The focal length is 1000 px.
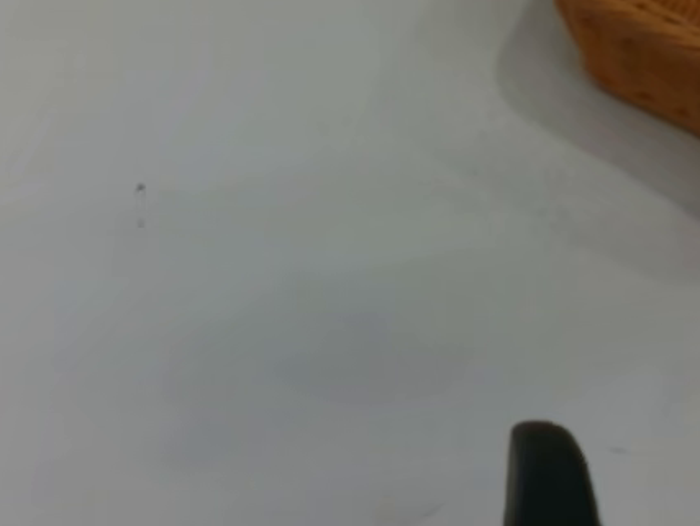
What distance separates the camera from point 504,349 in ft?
1.450

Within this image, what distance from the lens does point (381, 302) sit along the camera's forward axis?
459 millimetres

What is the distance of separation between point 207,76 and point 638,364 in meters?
0.268

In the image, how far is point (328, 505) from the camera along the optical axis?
412 mm

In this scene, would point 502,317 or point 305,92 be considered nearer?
point 502,317

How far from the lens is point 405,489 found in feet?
1.357

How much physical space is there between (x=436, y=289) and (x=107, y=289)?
154 millimetres

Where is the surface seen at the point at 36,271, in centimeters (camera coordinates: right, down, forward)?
(-14.8, 0.4, 48.2)

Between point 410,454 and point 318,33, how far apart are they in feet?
0.803

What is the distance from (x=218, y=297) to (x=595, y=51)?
210 mm

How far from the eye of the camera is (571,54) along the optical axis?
0.524 meters

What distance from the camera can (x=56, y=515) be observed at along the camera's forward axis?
16.53 inches

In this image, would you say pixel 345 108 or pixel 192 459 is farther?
pixel 345 108

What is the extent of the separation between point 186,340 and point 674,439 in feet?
0.711

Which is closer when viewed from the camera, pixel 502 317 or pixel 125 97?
pixel 502 317

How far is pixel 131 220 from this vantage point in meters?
0.493

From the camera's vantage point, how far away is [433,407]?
431mm

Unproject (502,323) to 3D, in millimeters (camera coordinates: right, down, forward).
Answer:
(68, 27, 448)

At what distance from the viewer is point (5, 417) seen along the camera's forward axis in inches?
17.49

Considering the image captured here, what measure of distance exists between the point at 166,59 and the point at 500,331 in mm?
239

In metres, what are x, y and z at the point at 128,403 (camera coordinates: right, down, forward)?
(-0.096, 0.062, 0.443)
